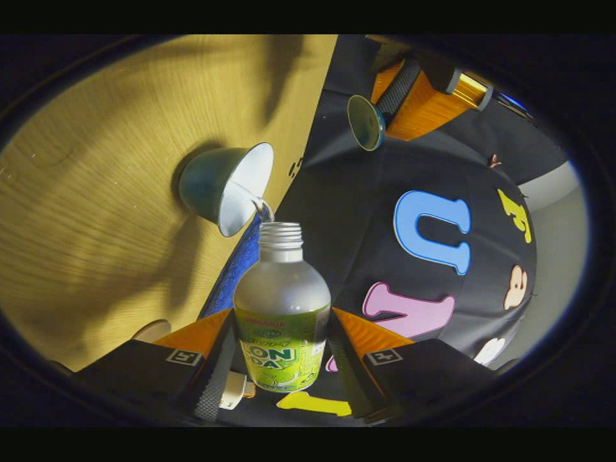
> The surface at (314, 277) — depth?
12.1 cm
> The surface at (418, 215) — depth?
56.8 cm
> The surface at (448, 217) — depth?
55.7 cm
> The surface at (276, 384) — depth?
10.8 cm
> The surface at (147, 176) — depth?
9.3 cm
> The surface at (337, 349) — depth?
10.7 cm
